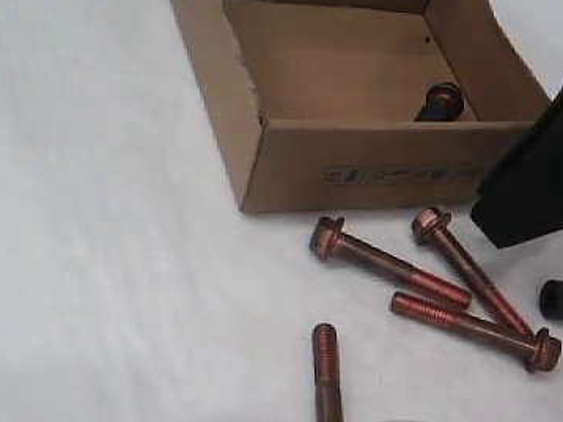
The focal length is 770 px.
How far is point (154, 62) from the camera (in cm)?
36.1
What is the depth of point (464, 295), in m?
0.33
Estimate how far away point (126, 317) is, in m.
0.28
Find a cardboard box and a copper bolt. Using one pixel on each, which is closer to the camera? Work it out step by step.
Cardboard box: pixel (318, 46), depth ≈ 40.6 cm
Copper bolt: pixel (538, 350), depth ≈ 32.5 cm
Depths: 32.5 < 40.6
Closer to the camera: copper bolt
